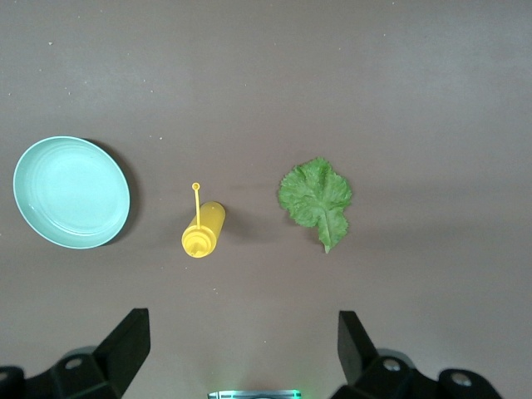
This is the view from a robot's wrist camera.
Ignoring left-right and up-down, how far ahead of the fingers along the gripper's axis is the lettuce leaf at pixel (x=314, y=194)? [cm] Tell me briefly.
I'd say 39.8 cm.
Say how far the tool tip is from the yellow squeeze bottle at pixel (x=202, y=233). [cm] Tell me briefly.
approx 28.3 cm
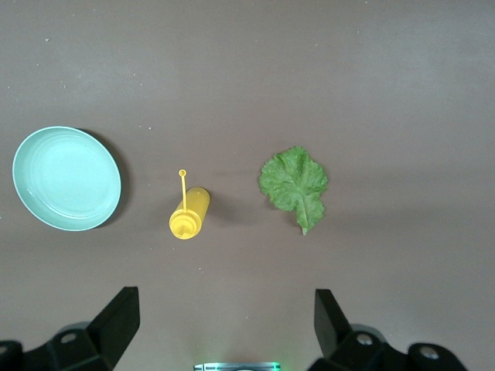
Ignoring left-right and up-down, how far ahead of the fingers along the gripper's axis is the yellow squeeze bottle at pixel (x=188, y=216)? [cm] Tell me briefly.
I'd say 27.0 cm.
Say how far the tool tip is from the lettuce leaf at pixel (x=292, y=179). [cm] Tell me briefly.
approx 41.0 cm
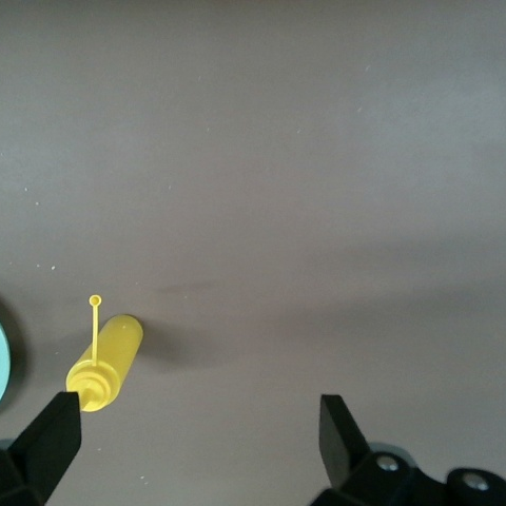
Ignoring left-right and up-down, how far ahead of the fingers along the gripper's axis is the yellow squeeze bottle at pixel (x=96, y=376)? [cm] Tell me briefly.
I'd say 18.1 cm.
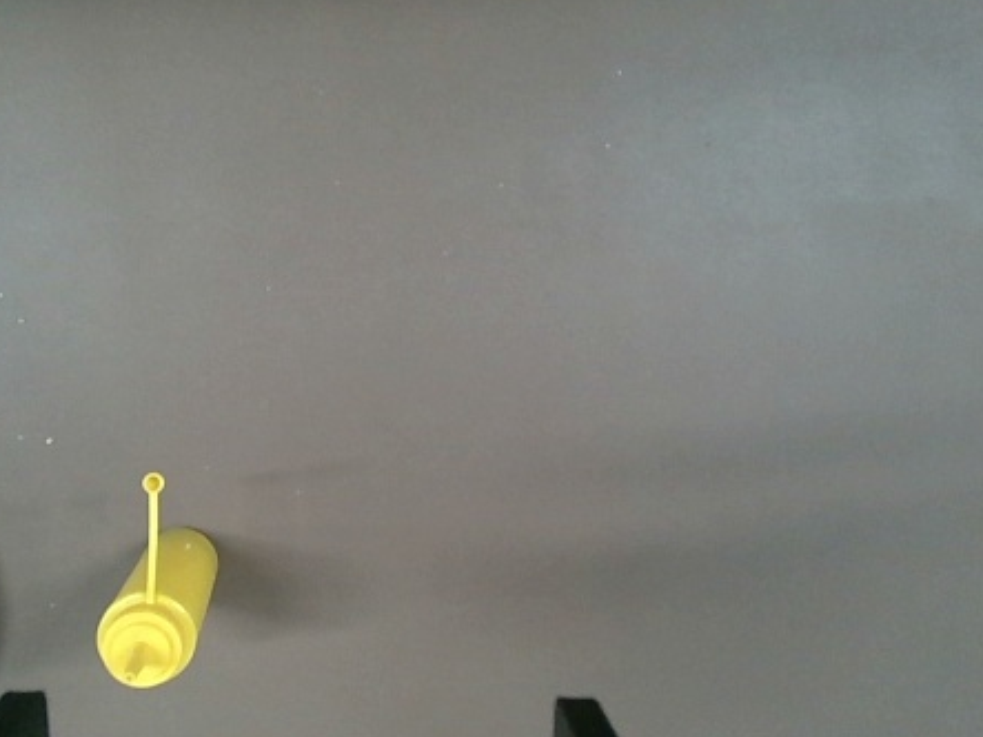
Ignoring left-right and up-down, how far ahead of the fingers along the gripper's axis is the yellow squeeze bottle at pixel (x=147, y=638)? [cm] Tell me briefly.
I'd say 23.5 cm.
